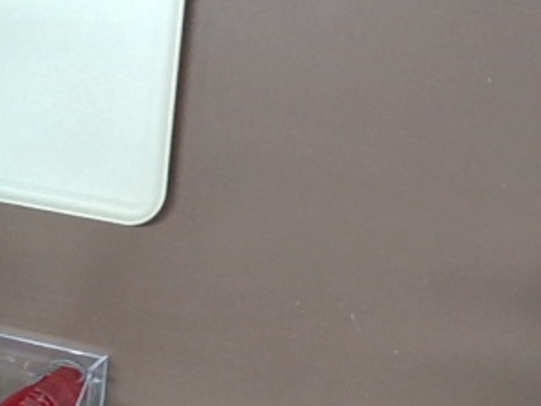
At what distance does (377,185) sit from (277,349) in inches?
6.67

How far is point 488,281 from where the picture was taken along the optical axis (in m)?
0.594

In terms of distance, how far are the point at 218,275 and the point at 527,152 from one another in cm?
27.6

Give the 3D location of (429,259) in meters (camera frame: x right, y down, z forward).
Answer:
(0.132, 0.047, 0.599)

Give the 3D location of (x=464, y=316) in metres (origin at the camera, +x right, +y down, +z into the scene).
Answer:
(0.163, 0.096, 0.603)

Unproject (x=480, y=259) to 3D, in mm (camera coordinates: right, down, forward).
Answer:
(174, 46, 591)

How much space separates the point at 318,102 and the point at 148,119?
140 mm

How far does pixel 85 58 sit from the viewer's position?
2.016 feet

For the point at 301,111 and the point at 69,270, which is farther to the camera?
the point at 69,270

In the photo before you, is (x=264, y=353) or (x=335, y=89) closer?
(x=335, y=89)

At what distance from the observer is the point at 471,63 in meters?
0.563

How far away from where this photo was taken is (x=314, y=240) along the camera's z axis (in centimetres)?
61.2

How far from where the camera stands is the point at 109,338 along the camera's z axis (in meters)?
0.663

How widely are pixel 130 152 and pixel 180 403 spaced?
22.9 centimetres

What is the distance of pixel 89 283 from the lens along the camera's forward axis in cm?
65.5

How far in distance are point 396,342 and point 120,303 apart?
243mm

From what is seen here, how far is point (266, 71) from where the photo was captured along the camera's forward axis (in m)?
0.592

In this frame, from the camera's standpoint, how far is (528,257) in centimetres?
58.5

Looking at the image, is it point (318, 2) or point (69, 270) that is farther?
point (69, 270)

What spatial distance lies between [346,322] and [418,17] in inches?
10.10

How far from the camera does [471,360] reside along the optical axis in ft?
1.997
